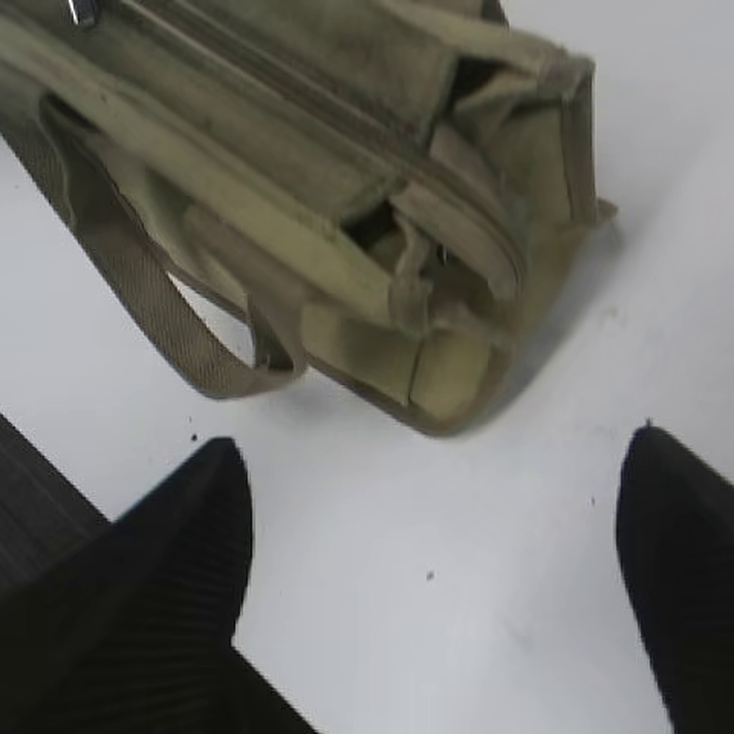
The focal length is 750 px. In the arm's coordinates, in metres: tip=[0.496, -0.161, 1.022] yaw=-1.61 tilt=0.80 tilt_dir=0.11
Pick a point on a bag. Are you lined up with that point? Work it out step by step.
Bag: pixel (334, 153)
Spot straight below the gripper: (506, 581)
Offset right in the picture ~ -0.046 m
Offset up in the picture ~ 0.134 m
Picture right, in the arm's axes = (cos(yaw), sin(yaw)) = (cos(-1.61), sin(-1.61)) = (-0.039, -0.999)
Picture up, in the arm's axes = (-sin(yaw), cos(yaw)) = (0.999, -0.039)
Move = offset right * picture right + offset up * picture up = -0.046 * (-0.039, -0.999) + 0.134 * (0.999, -0.039) = (0.136, 0.041) m
Goal = tip + move = (0.496, -0.161) + (0.136, 0.041) = (0.632, -0.120) m
Distance to move = sqrt(0.136**2 + 0.041**2) = 0.142 m
Lined up (within 0.02 m)? 0.142 >= 0.02, so no
